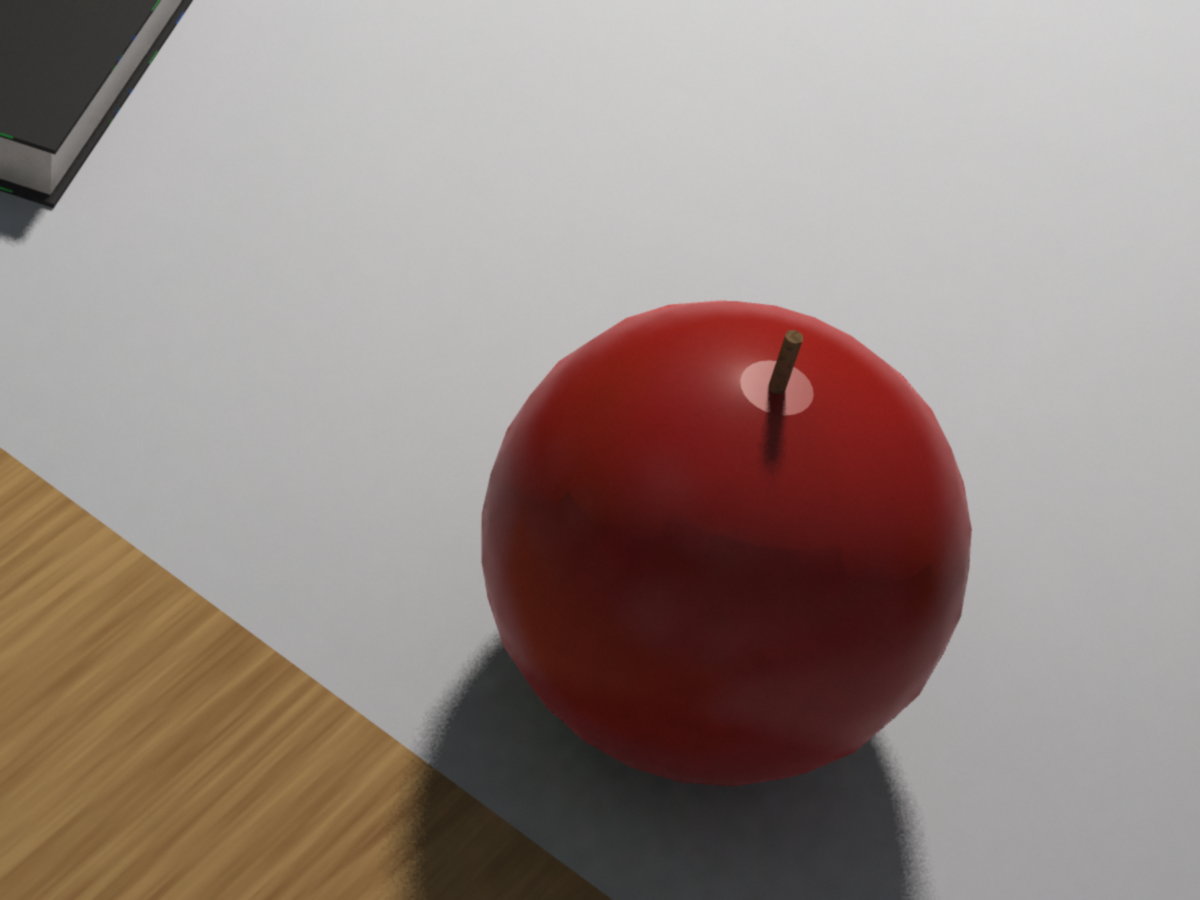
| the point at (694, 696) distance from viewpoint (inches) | 13.3 |
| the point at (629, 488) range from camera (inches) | 13.2 |
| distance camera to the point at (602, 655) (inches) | 13.3 |
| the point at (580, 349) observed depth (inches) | 14.2 |
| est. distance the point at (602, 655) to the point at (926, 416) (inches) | 2.4 |
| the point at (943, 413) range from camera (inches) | 17.4 |
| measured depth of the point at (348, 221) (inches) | 17.6 |
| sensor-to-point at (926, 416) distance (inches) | 14.0 |
